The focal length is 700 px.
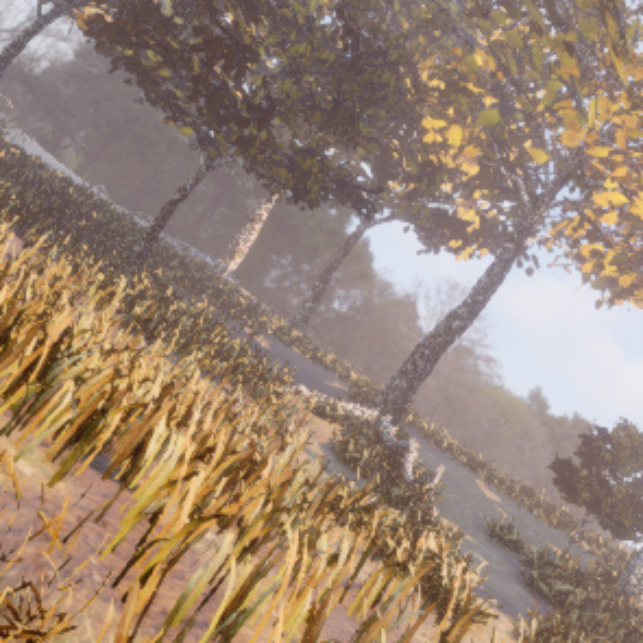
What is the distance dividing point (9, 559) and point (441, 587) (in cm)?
1076

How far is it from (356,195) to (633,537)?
1952cm

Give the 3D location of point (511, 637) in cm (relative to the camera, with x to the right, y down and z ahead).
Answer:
(451, 711, 1670)

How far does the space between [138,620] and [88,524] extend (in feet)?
5.93

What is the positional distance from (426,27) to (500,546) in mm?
26592

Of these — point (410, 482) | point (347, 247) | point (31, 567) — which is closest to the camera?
point (31, 567)

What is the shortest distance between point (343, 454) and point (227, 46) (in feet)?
51.2

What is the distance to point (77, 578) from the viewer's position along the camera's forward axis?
6392 millimetres

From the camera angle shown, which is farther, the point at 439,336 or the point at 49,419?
the point at 439,336

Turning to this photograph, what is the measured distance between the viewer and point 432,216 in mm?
47944

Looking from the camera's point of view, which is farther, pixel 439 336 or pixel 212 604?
pixel 439 336

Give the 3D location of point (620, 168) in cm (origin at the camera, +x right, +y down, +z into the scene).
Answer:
(1350, -686, 2896)

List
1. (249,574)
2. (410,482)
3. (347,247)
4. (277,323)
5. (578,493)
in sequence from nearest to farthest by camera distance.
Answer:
(249,574) < (410,482) < (578,493) < (277,323) < (347,247)

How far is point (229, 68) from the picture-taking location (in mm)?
26689

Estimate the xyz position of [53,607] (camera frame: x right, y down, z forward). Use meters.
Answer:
(-1.84, 1.99, 5.86)

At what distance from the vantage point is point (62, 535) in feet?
22.4

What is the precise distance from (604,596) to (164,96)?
2776cm

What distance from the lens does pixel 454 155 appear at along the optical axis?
41734mm

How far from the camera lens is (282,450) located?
66.0 ft

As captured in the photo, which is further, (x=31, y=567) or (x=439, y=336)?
(x=439, y=336)

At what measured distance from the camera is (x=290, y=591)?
1007cm

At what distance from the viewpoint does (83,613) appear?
6084 millimetres

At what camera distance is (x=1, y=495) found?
22.4ft
